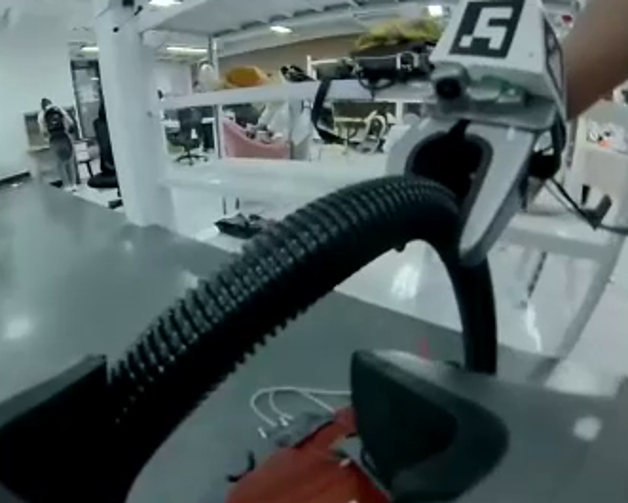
Prompt: Quick check: how far is the spot at pixel <317, 2> from the spot at pixel <135, 55>? (Unit: meters)
Response: 0.966m

Prompt: What's nearer the camera in this picture, the spot at pixel <317, 2> or the spot at pixel <482, 192>?
Response: the spot at pixel <482, 192>

Prompt: Taking depth into account, what's the distance between the spot at pixel <139, 116> and the spot at pixel <116, 236>? (Unit: meters)
Response: 0.735m

Prompt: Estimate how far from the lens the spot at pixel <139, 116> is. (Unit: meters)
Response: 1.238m

Prompt: Find the difference in distance from the camera, the spot at pixel <116, 236> versus the spot at pixel <450, 86>. (Unit: meters)
Response: 1.250m

Prompt: Distance of the spot at pixel <374, 281> from the lens? (Unit: meters)
Response: 1.421m

Prompt: I want to know how far the spot at pixel <135, 55> is from the camera. (Unit: meters)
Response: 1.076m

Prompt: How far are the spot at pixel <450, 86> and the spot at pixel <482, 192> from each other? (Unit: meters)
Response: 0.085m

